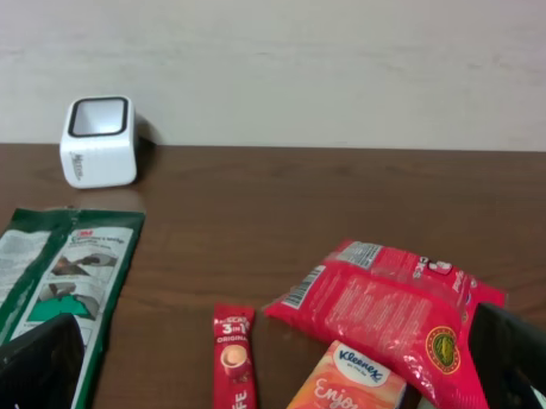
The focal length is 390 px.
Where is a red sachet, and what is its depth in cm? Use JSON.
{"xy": [386, 300], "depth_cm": 27.5}
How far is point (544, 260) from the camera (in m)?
0.379
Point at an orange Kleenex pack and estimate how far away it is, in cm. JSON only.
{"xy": [351, 388], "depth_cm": 23.1}
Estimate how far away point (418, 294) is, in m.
0.271
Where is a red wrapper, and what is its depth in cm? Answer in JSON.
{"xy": [232, 377], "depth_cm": 25.6}
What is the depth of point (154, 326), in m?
0.308
